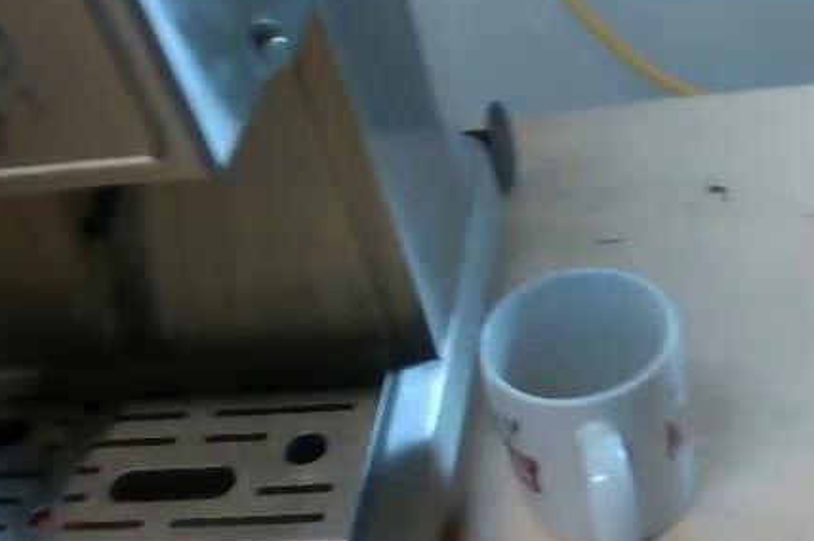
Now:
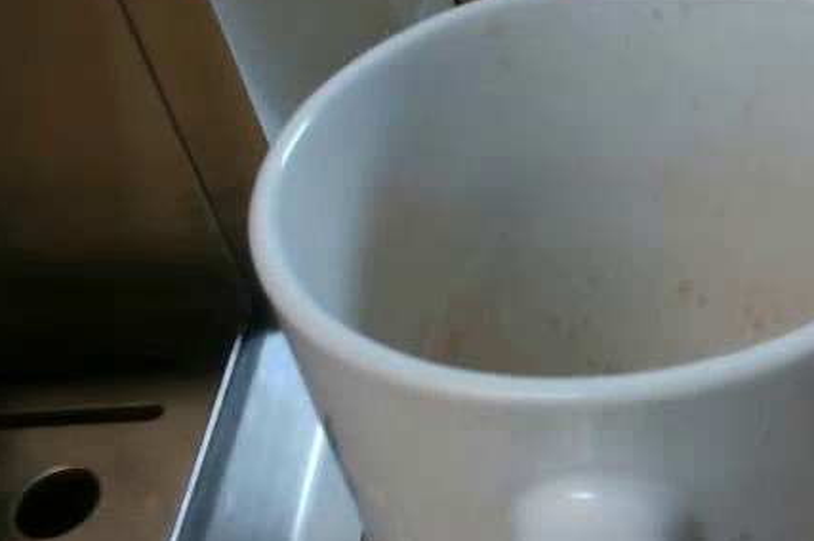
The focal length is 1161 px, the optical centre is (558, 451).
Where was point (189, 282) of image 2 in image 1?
[366, 339]
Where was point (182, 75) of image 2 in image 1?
[378, 241]
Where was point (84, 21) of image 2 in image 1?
[337, 218]
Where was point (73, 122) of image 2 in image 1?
[322, 262]
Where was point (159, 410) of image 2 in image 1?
[352, 404]
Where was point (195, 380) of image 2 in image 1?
[370, 389]
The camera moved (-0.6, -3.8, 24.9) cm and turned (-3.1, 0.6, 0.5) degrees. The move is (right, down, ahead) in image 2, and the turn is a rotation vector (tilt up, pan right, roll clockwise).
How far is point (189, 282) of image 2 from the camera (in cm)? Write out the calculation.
In image 1: (366, 339)
Lens distortion: small
Corrected for the turn = (366, 339) rotated by (3.1, -0.6, -0.5) degrees = (351, 277)
Disparity in x = 351 - 189 = 162 px
Pixels from centre = 351 - 558 = -207 px
Depth = (focal length × move right - pixels from centre × move ahead) / disparity = (1161 × (-0.6) - (-207) × 24.9) / 162 = (-696.6 - (-5154.3)) / 162 = 4457.7 / 162 = 27.5 cm
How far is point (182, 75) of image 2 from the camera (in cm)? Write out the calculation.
In image 1: (378, 241)
Lens distortion: small
Corrected for the turn = (378, 241) rotated by (3.1, -0.6, -0.5) degrees = (361, 177)
Disparity in x = 361 - 182 = 179 px
Pixels from centre = 361 - 558 = -197 px
Depth = (focal length × move right - pixels from centre × move ahead) / disparity = (1161 × (-0.6) - (-197) × 24.9) / 179 = (-696.6 - (-4905.3)) / 179 = 4208.7 / 179 = 23.5 cm
